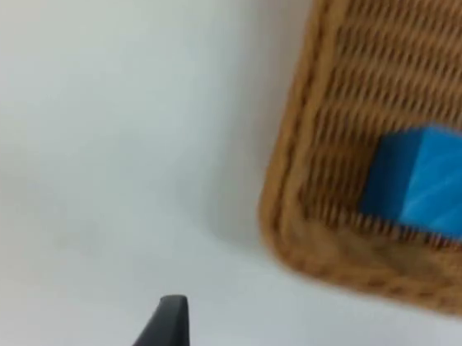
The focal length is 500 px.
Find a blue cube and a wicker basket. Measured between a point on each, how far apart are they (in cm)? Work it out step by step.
Blue cube: at (413, 189), depth ≈ 25.6 cm
Wicker basket: at (378, 72), depth ≈ 29.4 cm
Offset in the image plane ≈ 6.8 cm
Depth offset = 29.4 - 25.6 = 3.8 cm
Total distance = √(offset in the image plane² + depth offset²) = √(6.8² + 3.8²) = 7.8 cm
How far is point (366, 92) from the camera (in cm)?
29.3
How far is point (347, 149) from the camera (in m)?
0.297
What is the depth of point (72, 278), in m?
0.296
